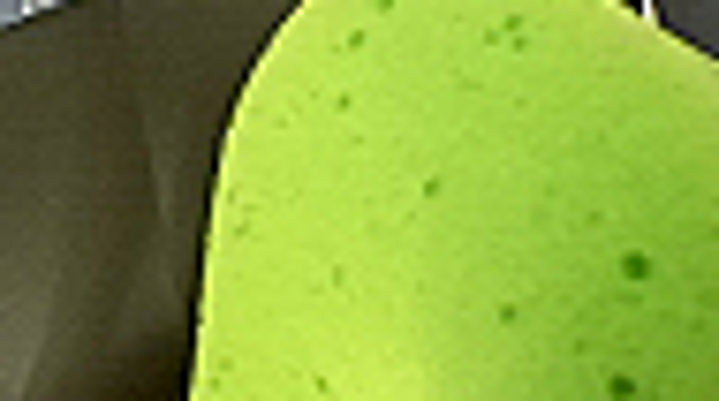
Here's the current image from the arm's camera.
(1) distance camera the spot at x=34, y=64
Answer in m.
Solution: 0.408 m
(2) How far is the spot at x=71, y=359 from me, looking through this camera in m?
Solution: 0.387 m
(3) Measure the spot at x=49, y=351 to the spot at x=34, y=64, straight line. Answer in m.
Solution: 0.173 m
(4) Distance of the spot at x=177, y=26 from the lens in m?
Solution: 0.315 m
